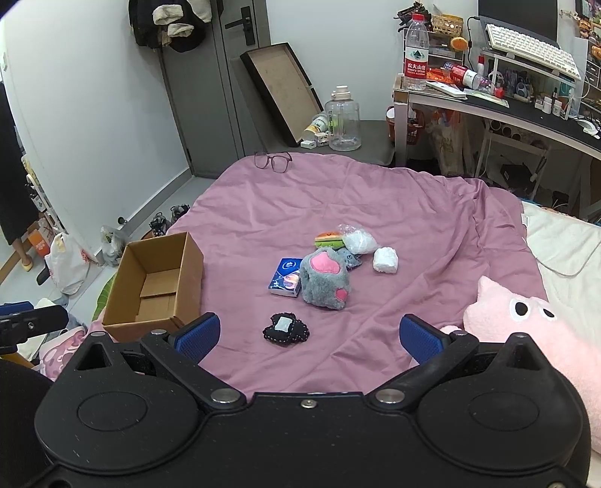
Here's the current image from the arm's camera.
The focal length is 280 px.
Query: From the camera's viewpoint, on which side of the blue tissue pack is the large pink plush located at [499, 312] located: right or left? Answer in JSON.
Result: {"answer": "right"}
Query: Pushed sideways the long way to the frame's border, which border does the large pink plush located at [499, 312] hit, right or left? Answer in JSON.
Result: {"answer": "left"}
